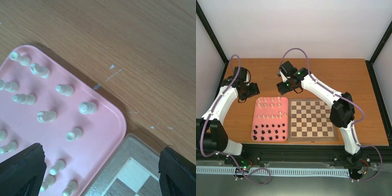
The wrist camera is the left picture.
### Along the approach vector, what's the offset from the TCP to the board at <131, 169> in centimeters? Digits only.
7.5

### Which way is the board at <131, 169>, left or right of the gripper jaws?
right

